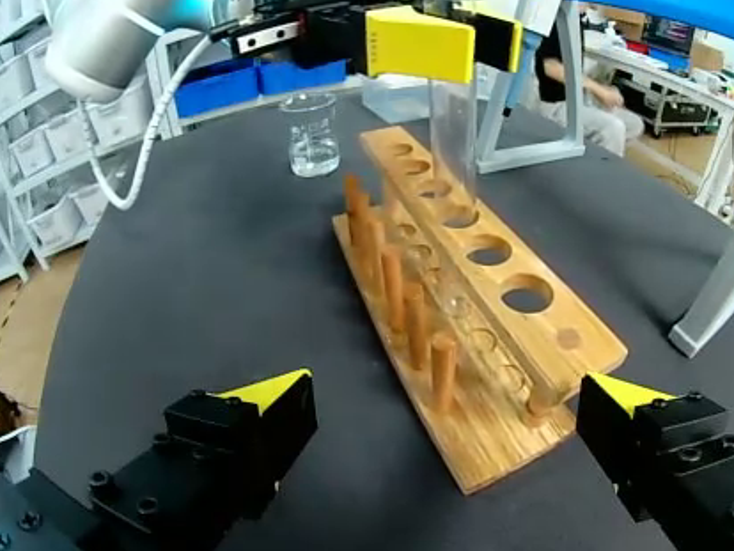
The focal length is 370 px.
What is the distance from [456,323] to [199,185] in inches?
14.82

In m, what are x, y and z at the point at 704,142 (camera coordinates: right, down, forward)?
(3.046, -1.206, 2.224)

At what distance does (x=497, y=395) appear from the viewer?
18.2 centimetres

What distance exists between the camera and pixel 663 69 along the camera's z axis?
1163 millimetres

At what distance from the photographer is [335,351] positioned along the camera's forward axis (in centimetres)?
23.6

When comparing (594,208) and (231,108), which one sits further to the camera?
(231,108)

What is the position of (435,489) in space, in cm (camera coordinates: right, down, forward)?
(2.8, 10.7, 16.2)

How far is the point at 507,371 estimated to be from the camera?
7.60 inches

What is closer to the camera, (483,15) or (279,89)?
(483,15)

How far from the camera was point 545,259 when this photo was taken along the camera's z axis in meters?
0.273

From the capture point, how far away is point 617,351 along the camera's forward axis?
0.111 m

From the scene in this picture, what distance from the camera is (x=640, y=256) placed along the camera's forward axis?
259mm

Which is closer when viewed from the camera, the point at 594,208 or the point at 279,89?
the point at 594,208

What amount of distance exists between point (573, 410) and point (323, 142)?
13.87 inches

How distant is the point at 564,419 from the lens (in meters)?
0.163

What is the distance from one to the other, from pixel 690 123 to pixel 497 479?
3769 mm

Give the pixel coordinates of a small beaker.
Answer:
(307,133)

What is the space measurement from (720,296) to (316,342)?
10.42 inches
